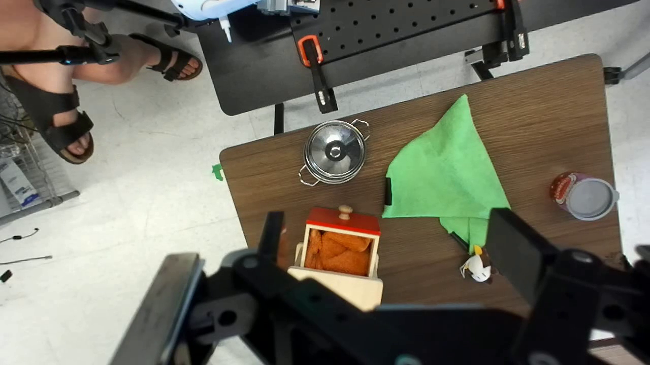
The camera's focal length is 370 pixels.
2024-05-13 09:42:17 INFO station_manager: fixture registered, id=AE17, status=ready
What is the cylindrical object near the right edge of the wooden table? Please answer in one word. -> Can
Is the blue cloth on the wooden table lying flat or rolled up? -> The cloth is green; it lies mostly flat.
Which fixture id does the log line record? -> The log line records the fixture id AE17.
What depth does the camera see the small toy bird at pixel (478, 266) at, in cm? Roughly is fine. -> 60 centimetres
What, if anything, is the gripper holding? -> Nothing visible.
